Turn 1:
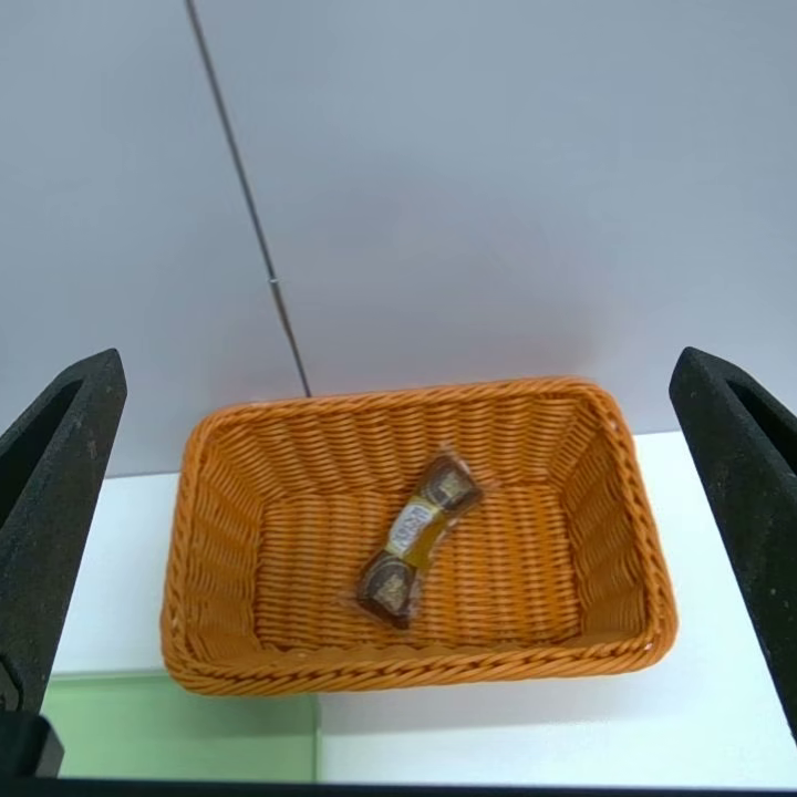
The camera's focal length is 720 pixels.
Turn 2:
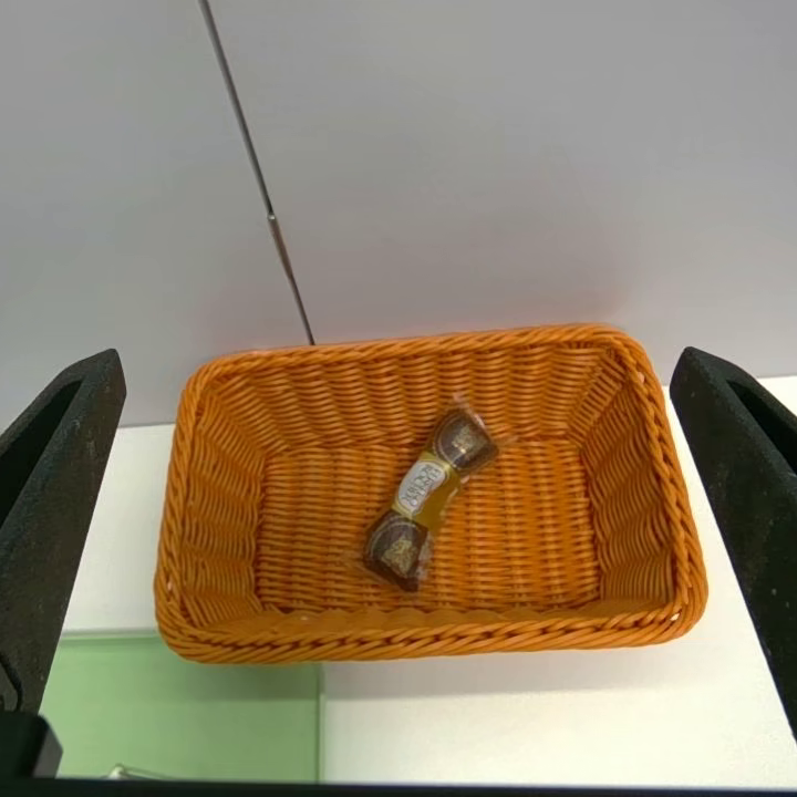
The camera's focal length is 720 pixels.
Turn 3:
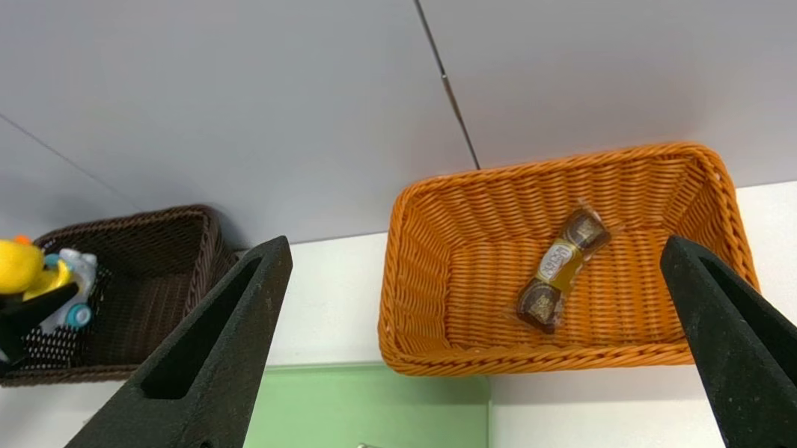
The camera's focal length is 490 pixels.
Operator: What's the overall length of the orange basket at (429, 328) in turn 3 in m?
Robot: 0.296
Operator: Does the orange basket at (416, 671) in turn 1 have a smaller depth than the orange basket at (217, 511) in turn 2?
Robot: Yep.
